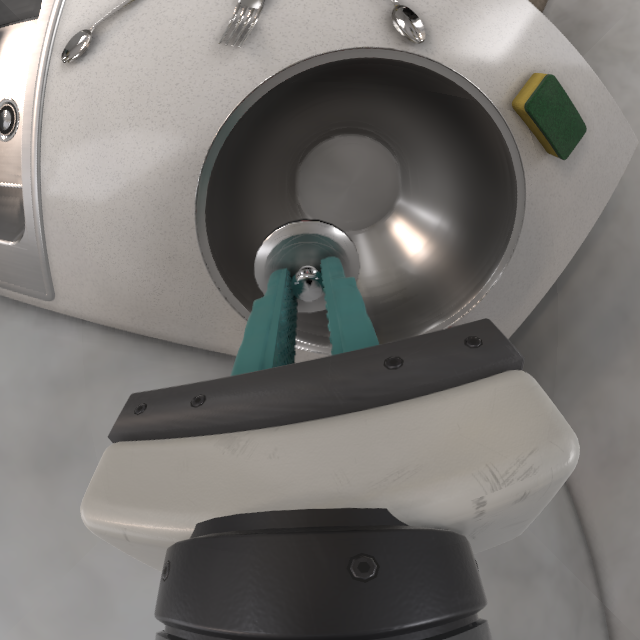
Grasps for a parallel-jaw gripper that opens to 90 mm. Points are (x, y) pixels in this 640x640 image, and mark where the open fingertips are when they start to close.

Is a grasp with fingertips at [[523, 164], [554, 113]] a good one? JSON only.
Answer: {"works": false, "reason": "finger_hits_object"}

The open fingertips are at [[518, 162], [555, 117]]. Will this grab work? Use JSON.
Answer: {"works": false, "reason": "finger_hits_object"}

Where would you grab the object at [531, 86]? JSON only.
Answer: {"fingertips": [[529, 138], [535, 68]]}

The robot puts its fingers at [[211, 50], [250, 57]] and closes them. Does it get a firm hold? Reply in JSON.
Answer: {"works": false, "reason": "blocked"}

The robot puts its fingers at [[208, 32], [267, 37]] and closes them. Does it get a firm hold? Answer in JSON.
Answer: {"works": true}

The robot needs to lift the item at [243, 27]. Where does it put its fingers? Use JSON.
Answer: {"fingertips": [[214, 30], [261, 38]]}

